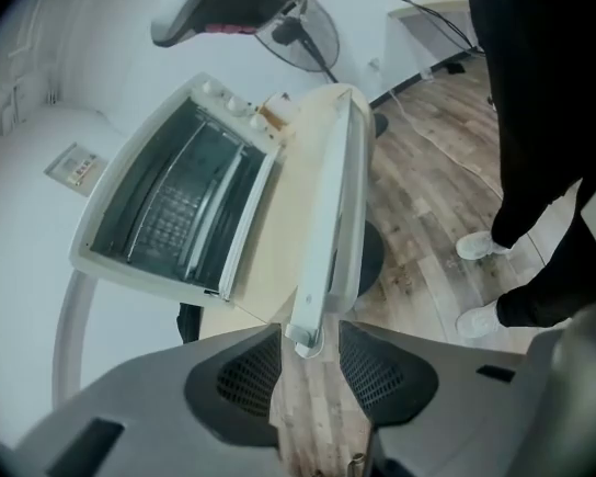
Q1. I need the depth offset of the point at [449, 200] relative to the point at [245, 143], please. (in cm)
A1. 34.9 cm

Q2. How much distance separates the camera from the point at [230, 182], in cm?
A2. 32.5 cm

Q3. Tell me: the point at [247, 257] or the point at [180, 194], which is nearer the camera?
A3. The point at [247, 257]

Q4. Say the depth of the point at [379, 132]. (in cm)
A4. 116.3 cm

